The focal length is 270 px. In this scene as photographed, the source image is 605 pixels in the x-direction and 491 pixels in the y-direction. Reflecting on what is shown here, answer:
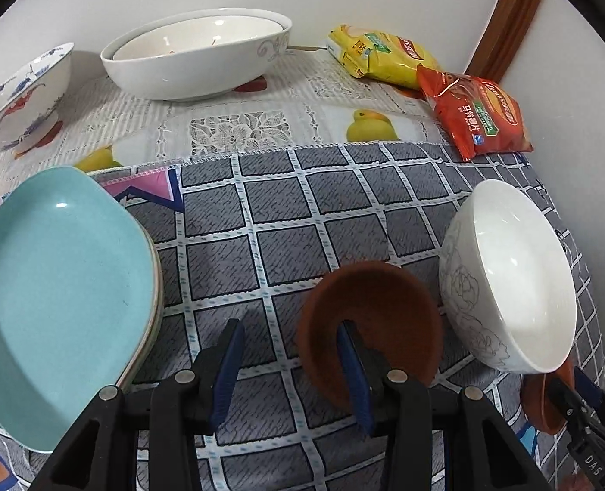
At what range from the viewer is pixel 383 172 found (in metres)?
0.196

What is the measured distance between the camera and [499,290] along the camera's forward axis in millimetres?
151

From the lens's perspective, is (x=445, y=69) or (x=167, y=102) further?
(x=445, y=69)

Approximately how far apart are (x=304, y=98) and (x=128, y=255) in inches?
8.47

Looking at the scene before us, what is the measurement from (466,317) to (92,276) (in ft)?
0.645

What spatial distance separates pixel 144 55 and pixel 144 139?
0.153m

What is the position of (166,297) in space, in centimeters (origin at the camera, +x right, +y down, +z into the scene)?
(-7.2, 2.7, 12.7)

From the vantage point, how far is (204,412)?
0.061 meters

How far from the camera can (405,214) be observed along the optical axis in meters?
0.179

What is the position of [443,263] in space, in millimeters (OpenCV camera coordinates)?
(80, 9, 135)

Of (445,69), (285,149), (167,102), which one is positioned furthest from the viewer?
(445,69)

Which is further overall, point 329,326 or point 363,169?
point 363,169

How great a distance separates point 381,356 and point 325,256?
77mm

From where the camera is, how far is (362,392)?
0.073 meters

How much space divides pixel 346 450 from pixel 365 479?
2.6 centimetres

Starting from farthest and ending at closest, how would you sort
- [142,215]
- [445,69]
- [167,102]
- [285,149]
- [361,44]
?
1. [445,69]
2. [361,44]
3. [167,102]
4. [285,149]
5. [142,215]

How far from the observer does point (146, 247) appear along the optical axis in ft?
0.338

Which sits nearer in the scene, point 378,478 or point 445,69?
point 378,478

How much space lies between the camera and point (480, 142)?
8.29 inches

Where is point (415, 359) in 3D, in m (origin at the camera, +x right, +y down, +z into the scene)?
(0.056, 0.055, 0.113)

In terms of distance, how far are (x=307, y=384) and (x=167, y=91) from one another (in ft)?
0.777

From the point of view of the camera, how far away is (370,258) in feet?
0.514

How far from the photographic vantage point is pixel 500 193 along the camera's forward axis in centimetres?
13.9
